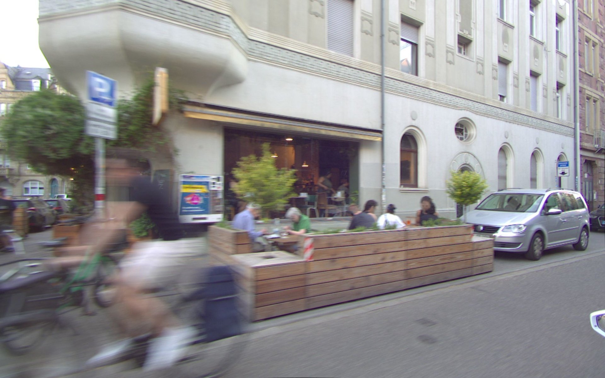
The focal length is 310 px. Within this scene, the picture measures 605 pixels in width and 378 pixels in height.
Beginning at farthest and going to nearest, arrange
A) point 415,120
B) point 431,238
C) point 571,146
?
1. point 571,146
2. point 415,120
3. point 431,238

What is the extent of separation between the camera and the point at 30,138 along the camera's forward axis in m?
6.01

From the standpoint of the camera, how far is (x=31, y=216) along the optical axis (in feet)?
42.2

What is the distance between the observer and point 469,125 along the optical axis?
13.0 metres

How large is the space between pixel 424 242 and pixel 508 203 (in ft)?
17.9

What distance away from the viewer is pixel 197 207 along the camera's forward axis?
91.7 inches

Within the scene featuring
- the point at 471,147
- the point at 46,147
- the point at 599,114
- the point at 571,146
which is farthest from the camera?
the point at 599,114

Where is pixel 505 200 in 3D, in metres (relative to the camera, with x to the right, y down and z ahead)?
(5.81, 0.26, 8.97)

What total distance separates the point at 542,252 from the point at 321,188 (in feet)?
19.0

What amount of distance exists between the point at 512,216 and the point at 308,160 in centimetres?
846

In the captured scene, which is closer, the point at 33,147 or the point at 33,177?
the point at 33,147

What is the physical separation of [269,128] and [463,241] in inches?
205

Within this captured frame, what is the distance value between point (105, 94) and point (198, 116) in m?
2.46

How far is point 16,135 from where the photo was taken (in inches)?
236

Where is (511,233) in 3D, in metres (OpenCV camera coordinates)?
(4.66, 0.92, 6.98)

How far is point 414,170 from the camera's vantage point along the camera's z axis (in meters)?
11.5

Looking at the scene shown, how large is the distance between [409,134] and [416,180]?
5.46ft

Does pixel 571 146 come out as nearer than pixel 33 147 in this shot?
No

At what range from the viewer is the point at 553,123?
16.8 meters

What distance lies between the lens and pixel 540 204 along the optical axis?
744cm

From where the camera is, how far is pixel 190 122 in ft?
23.1

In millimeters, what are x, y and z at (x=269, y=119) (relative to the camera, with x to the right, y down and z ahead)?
(-889, -1741, 7843)

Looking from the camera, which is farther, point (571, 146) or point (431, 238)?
point (571, 146)
